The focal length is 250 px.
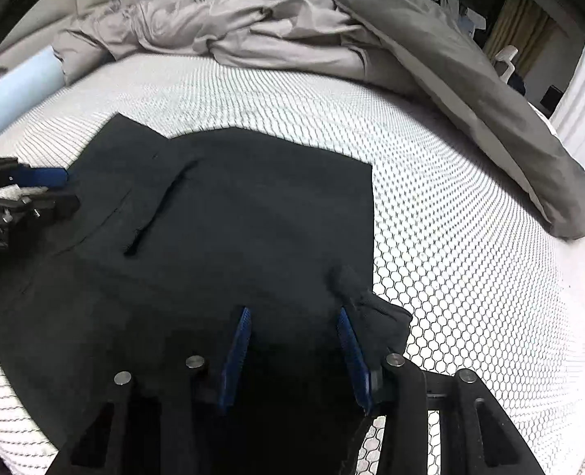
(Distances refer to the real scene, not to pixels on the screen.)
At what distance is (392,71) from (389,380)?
53.6cm

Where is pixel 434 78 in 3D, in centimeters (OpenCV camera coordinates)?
(24.4, -27.9, 32.0)

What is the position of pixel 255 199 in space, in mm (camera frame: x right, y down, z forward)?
(-28, -29, 190)

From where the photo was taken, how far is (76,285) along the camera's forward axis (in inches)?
4.88

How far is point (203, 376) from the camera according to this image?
67 mm

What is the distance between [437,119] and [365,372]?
0.56 m

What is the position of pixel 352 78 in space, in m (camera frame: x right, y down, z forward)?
(0.124, -0.332, 0.436)

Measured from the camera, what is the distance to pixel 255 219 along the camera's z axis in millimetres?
178

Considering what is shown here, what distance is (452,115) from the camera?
1.159ft

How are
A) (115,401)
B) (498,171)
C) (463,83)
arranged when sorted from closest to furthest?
(115,401), (463,83), (498,171)

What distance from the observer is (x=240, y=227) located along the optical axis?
17.3 cm

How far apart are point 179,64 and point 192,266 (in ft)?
1.74

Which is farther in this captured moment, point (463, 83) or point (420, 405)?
point (463, 83)

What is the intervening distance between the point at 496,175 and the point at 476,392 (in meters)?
0.51

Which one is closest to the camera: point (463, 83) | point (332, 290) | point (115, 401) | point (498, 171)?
point (115, 401)

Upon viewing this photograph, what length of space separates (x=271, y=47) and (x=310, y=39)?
81 mm

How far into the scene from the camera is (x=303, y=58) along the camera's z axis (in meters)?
0.42

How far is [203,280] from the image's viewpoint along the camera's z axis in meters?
0.15

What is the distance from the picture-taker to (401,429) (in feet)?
0.14

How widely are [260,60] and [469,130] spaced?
1.406 ft

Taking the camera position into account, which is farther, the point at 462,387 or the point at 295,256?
the point at 295,256

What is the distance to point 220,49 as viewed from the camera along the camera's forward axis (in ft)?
1.42

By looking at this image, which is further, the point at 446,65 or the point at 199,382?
the point at 446,65
